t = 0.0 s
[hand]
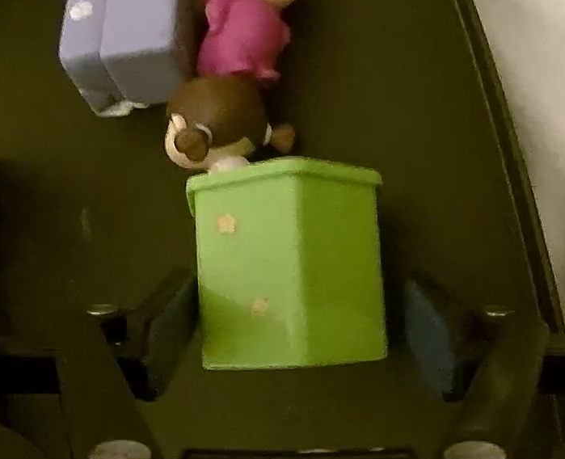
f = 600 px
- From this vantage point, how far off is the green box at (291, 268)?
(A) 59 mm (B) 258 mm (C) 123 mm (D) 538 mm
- C
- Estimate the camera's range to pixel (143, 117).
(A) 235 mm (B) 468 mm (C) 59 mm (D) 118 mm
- A
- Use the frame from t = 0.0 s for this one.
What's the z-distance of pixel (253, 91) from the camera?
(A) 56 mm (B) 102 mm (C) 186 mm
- C
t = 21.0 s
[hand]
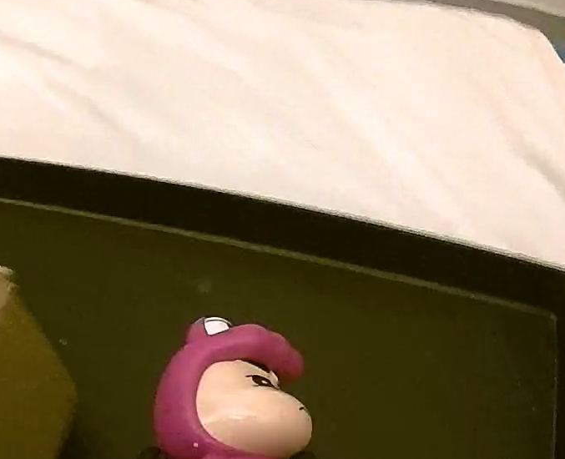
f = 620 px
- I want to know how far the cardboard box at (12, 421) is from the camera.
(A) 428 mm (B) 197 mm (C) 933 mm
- B
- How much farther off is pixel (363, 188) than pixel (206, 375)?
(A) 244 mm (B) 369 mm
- A
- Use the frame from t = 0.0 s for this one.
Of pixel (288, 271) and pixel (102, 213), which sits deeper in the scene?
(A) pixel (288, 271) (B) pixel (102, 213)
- B
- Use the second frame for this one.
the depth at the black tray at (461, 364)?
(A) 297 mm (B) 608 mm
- A
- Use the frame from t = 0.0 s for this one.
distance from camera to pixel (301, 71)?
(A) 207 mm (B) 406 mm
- A
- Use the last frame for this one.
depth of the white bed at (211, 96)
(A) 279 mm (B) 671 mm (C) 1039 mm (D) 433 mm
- D
